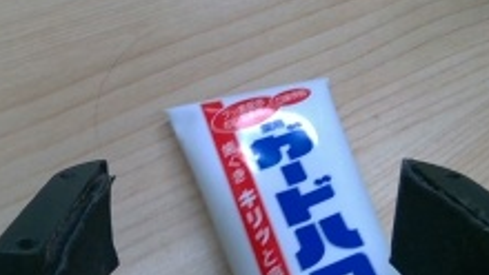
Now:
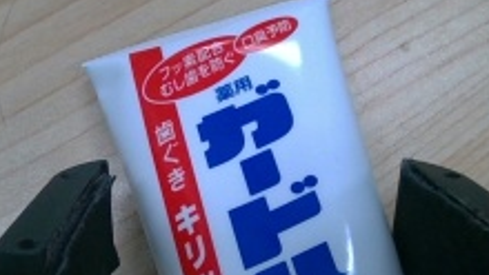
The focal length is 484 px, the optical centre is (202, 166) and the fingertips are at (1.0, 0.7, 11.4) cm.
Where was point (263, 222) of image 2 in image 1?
[298, 201]
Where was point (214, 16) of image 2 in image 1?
[252, 88]
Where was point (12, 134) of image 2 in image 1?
[106, 156]
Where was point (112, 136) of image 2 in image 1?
[185, 155]
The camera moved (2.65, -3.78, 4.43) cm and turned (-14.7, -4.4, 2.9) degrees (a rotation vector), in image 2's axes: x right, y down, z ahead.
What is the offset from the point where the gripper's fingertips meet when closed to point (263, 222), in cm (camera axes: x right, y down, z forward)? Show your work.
Match in image 1: (298, 201)
Lens distortion: small
With the camera's turn undone = (298, 201) rotated by (14.7, 4.4, -2.9) degrees = (338, 69)
Shift in y = 69 - 222 = -153 px
Pixels from centre = 69 - 166 = -97 px
Depth = (focal length × move down - pixels from centre × move ahead) / shift = (484 × (-3.78) - (-97) × 4.43) / (-153) = (-1829.52 - (-429.71)) / (-153) = -1399.81 / (-153) = 9.1 cm
Right of the camera = (x - centre x) × depth / focal length = (263 - 202) × 9.1 / 484 = 1.1 cm
Down from the camera = (y - centre y) × depth / focal length = (222 - 166) × 9.1 / 484 = 1.1 cm
Offset = (right, down, depth) - fingertips = (1.1, 1.1, 9.1) - (1.0, 0.7, 11.4) = (0.1, 0.4, -2.3) cm
Between the fingers? yes
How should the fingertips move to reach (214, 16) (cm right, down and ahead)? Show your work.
Match in image 1: (252, 88)
Lens distortion: small
With the camera's turn undone = (252, 88) rotated by (14.7, 4.4, -2.9) degrees = (288, -54)
Shift in x = 288 - 214 = 74 px
Pixels from centre = 288 - 202 = 86 px
Depth = (focal length × move right - pixels from centre × move ahead) / shift = (484 × 2.65 - 86 × 4.43) / 74 = (1282.6 - 380.98) / 74 = 901.62 / 74 = 12.2 cm
Right of the camera = (x - centre x) × depth / focal length = (214 - 202) × 12.2 / 484 = 0.3 cm
Down from the camera = (y - centre y) × depth / focal length = (16 - 166) × 12.2 / 484 = -3.8 cm
Offset = (right, down, depth) - fingertips = (0.3, -3.8, 12.2) - (1.0, 0.7, 11.4) = (-0.7, -4.5, 0.8) cm
Between the fingers? no
